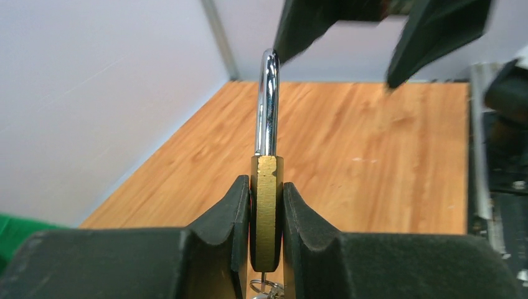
Prompt: What's the biggest dimension of the brass padlock at pixel (x=266, y=162) in cm? Just the number.
Response: 11

Prompt: Tell me the distance from the camera to the silver shackle at pixel (x=268, y=83). Measure in cm. Just the number.
Response: 13

